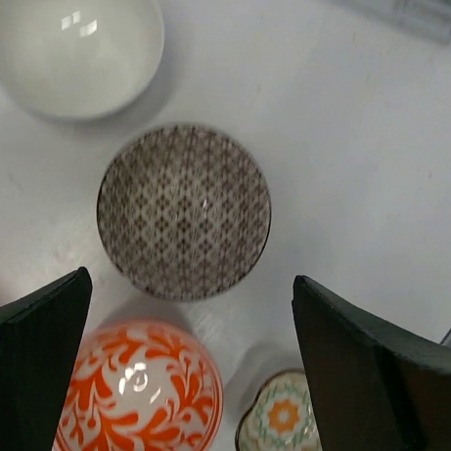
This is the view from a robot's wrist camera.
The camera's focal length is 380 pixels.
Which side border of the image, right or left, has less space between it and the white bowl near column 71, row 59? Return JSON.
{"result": "left"}
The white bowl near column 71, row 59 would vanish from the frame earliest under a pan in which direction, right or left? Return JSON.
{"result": "right"}
